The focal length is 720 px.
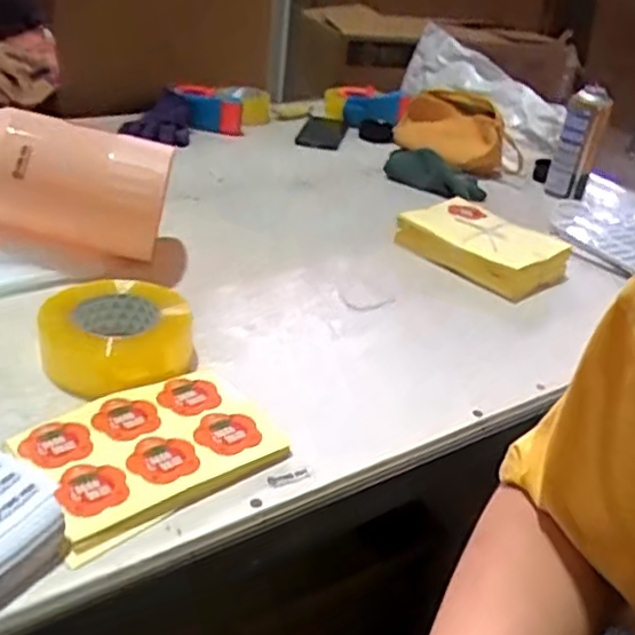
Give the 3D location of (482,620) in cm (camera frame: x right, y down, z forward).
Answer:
(8.4, 15.5, 36.7)

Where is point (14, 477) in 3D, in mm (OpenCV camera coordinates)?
(-208, 110, 487)

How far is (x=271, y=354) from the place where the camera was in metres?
0.713

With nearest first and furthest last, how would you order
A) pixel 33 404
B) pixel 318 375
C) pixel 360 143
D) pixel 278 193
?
pixel 33 404
pixel 318 375
pixel 278 193
pixel 360 143

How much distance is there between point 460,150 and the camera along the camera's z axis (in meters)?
1.224

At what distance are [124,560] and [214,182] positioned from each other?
0.705 meters

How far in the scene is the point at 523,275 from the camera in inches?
35.42

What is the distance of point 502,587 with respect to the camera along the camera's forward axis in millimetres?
380

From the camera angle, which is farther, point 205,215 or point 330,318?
point 205,215

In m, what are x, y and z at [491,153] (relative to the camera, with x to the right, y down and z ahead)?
(0.295, -0.277, 1.249)

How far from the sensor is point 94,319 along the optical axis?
701 millimetres

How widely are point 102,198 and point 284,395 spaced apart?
0.332 meters

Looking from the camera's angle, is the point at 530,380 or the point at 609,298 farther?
the point at 609,298

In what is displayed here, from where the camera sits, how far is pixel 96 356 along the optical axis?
62.0cm

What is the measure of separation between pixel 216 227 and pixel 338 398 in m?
0.369

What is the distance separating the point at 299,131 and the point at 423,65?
55.2cm

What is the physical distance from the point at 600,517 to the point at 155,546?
0.963ft

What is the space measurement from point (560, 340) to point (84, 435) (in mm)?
572

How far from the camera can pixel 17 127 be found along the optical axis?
2.647 ft

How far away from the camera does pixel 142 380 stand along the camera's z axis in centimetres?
63.9

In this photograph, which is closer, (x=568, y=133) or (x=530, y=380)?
(x=530, y=380)

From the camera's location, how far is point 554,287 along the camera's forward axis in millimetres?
911

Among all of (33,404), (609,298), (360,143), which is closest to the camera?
(33,404)
